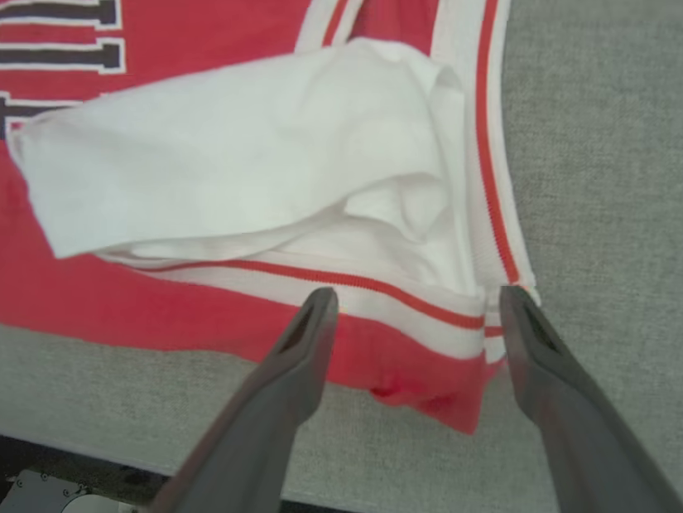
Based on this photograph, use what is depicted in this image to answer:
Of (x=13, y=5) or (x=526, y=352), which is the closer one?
(x=526, y=352)

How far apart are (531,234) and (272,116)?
8.3 centimetres

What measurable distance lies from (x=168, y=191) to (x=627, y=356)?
0.468 feet

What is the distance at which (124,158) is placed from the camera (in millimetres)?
118

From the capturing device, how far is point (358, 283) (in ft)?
0.389

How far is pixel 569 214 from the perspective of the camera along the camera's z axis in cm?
11.7

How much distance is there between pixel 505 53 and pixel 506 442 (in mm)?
124

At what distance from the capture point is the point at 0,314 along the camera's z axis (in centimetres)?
16.8

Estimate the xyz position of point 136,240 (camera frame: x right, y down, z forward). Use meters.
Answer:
(-0.053, -0.004, 0.114)

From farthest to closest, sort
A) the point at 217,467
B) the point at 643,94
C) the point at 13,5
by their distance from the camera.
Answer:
the point at 13,5
the point at 643,94
the point at 217,467

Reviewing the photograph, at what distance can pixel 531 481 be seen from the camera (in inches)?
4.94

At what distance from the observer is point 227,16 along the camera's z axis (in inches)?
5.50

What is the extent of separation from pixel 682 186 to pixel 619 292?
37 mm

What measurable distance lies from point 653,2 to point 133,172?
15.9 centimetres

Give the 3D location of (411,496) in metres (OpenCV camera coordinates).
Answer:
(0.024, 0.084, 0.139)

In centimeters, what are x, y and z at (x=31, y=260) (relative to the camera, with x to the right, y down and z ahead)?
(-11.2, 0.2, 16.2)

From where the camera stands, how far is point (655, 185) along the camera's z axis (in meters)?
0.111

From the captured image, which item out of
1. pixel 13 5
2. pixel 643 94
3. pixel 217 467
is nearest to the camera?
pixel 217 467

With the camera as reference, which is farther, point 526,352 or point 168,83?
point 168,83

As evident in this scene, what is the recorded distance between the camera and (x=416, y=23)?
4.85 inches

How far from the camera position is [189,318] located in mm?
148

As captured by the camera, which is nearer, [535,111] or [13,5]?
[535,111]

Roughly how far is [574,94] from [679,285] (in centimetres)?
6.7
